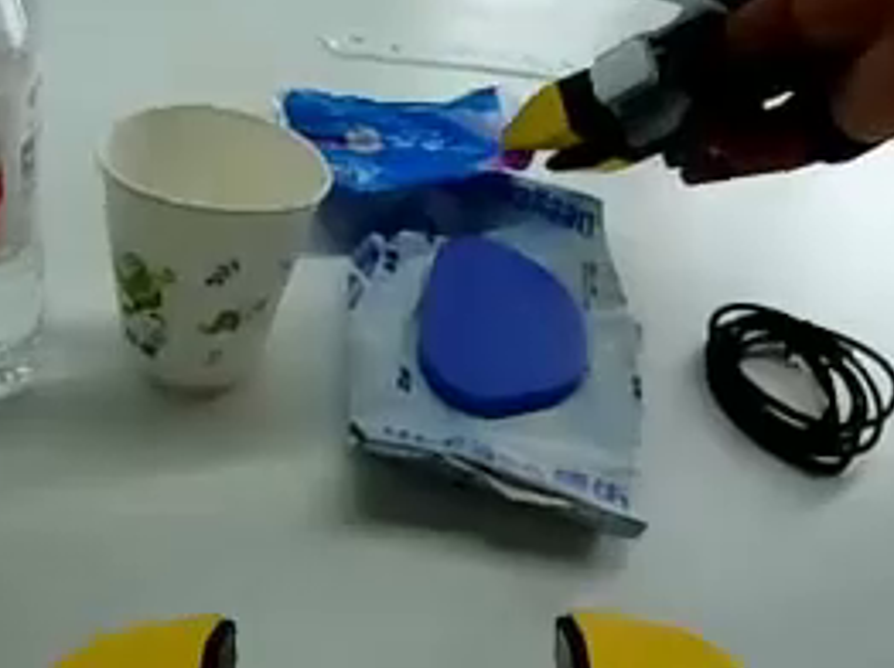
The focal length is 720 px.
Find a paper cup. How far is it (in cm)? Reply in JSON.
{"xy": [175, 213], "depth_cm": 19.0}
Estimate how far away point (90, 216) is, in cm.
30.6
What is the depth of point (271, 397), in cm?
25.2
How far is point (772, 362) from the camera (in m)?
0.355
